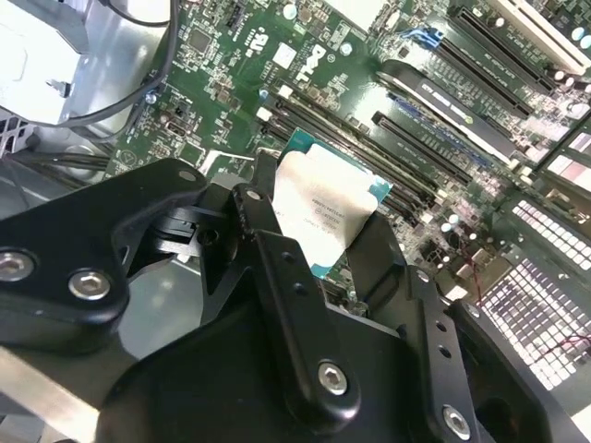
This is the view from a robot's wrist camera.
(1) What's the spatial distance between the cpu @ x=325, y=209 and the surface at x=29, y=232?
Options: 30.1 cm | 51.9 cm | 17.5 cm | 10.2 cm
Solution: 10.2 cm
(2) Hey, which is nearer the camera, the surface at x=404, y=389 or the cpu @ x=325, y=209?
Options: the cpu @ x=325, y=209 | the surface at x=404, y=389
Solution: the surface at x=404, y=389
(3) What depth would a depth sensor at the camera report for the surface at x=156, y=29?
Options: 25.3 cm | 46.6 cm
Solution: 25.3 cm
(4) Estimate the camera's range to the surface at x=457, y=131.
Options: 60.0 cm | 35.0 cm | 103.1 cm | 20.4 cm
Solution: 20.4 cm
